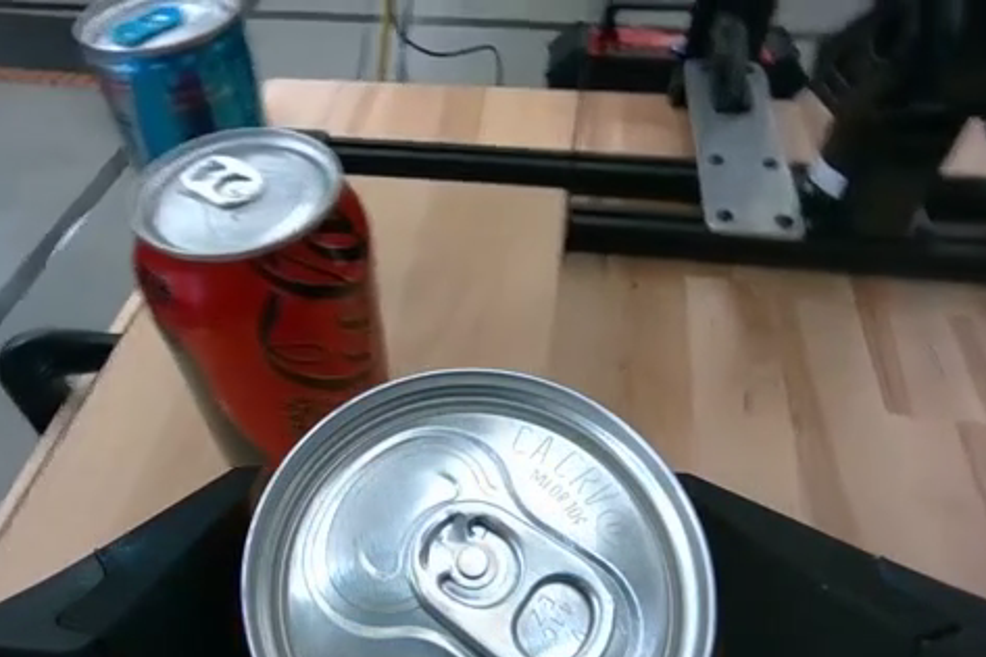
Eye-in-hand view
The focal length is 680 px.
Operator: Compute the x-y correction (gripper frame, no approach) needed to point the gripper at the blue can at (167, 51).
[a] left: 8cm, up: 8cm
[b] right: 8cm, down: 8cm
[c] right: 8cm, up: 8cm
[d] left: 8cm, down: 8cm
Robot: a
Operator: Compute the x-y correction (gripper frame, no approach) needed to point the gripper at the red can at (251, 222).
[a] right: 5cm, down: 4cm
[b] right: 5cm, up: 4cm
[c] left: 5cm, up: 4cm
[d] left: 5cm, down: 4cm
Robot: c
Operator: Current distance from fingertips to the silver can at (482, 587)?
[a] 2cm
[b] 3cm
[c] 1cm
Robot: b
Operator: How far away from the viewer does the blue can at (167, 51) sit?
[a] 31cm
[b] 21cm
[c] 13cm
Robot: b
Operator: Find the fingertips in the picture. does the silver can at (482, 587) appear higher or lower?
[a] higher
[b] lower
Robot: b
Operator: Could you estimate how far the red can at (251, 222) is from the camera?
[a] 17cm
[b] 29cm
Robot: a
